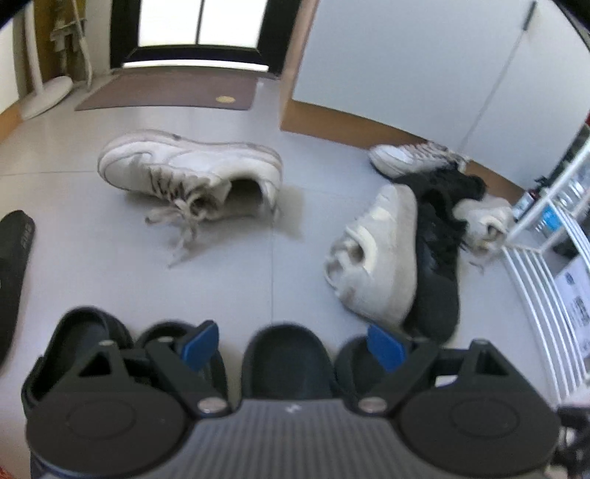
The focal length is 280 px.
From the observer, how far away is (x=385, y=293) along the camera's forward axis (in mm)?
302

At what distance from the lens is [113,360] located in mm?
71

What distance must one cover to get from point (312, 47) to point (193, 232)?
0.444 m

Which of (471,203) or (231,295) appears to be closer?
(231,295)

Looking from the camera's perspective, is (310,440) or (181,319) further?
(181,319)

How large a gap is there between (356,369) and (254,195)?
0.982 ft

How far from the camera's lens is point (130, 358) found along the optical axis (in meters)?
0.079

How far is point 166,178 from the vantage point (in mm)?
325

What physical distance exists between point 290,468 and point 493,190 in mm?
1044

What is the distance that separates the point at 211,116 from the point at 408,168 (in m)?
0.501

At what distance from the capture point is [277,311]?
0.340 metres

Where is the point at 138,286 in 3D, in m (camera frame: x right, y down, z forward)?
(-0.200, 0.033, 0.311)

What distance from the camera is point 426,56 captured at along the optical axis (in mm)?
425

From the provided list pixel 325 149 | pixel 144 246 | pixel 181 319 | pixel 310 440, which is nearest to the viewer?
pixel 310 440

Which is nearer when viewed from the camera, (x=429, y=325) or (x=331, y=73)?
(x=429, y=325)

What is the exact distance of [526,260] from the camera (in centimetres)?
58.2

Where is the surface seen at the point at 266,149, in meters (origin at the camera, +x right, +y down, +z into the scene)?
(-0.043, -0.174, 0.406)

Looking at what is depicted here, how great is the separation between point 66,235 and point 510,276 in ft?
3.027

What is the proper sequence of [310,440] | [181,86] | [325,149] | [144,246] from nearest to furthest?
1. [310,440]
2. [144,246]
3. [325,149]
4. [181,86]

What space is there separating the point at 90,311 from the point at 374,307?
0.313 m

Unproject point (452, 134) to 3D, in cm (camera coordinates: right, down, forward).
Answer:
(43.1, -34.3, 59.7)

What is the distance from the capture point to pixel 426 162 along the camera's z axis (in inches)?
22.19

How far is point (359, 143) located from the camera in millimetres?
653
